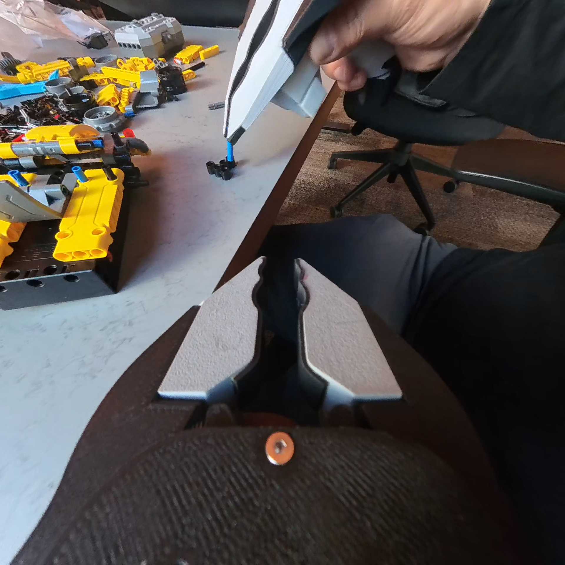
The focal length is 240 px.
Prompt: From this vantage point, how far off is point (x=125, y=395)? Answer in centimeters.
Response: 6.4 cm.

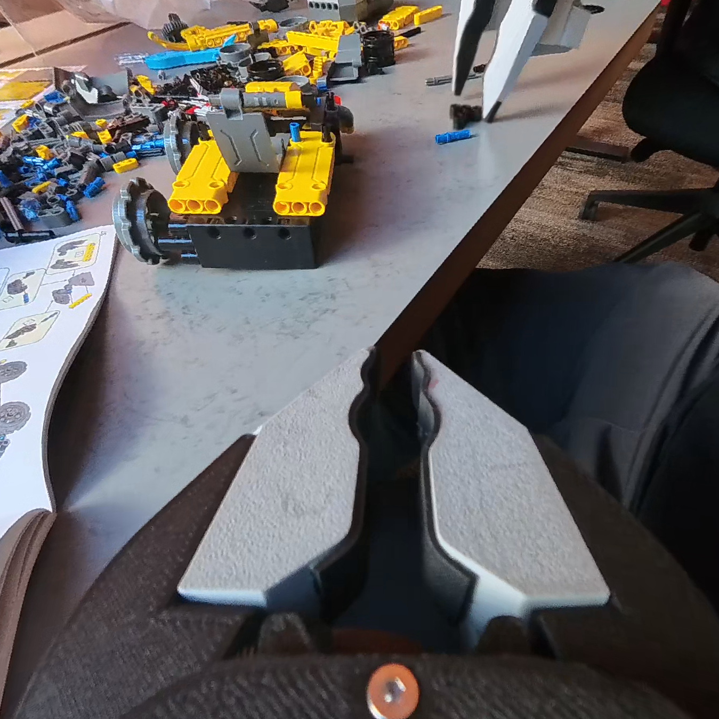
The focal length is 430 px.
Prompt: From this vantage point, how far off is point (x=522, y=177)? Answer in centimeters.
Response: 27.3 cm.

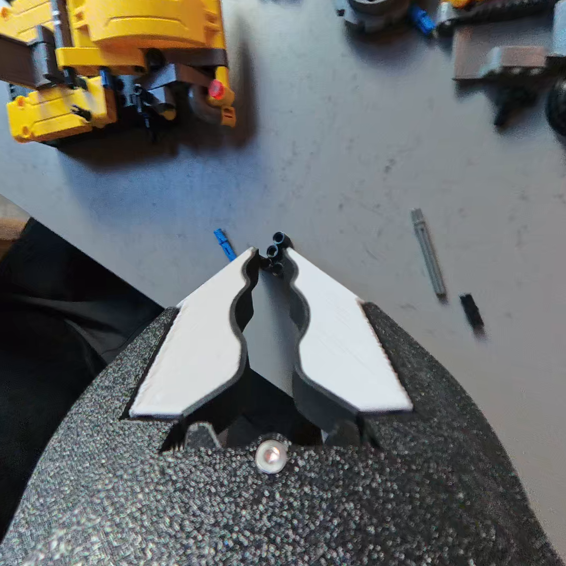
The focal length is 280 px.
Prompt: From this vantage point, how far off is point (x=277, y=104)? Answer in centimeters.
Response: 15.5 cm.

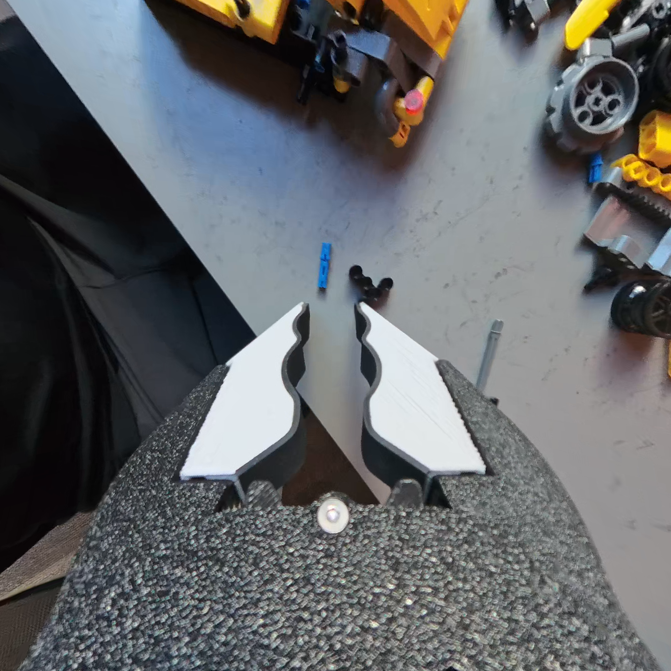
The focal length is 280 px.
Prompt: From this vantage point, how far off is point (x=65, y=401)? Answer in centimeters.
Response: 22.3 cm.

